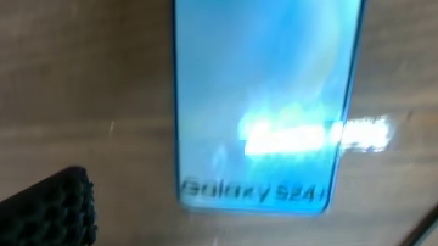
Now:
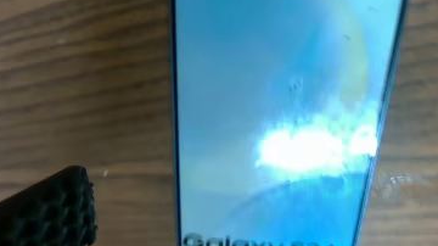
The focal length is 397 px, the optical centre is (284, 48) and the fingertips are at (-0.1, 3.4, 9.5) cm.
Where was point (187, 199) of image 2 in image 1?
[185, 149]
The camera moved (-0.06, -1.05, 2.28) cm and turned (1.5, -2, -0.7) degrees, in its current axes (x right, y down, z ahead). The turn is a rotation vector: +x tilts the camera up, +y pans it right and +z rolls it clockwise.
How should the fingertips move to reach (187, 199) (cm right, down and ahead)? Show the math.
In image 1: (185, 149)
Lens distortion: small
With the camera's turn undone = (185, 149) rotated by (-1.5, 2, 0.7) degrees = (198, 158)
Parallax in y = 158 - 199 = -41 px
Pixels from centre = 158 - 48 = 110 px
Depth = (focal length * move down - pixels from centre * move ahead) / parallax = (397 * (-1.05) - 110 * 2.28) / (-41) = (-416.85 - 250.8) / (-41) = -667.65 / (-41) = 16.3 cm
Right of the camera = (x - centre x) * depth / focal length = (187 - 284) * 16.3 / 397 = -4.0 cm
Down from the camera = (y - centre y) * depth / focal length = (199 - 48) * 16.3 / 397 = 6.2 cm
Offset = (right, down, depth) - fingertips = (-4.0, 6.2, 16.3) - (-0.1, 3.4, 9.5) = (-3.9, 2.8, 6.8) cm
Would closing now pinch that exact spot? no
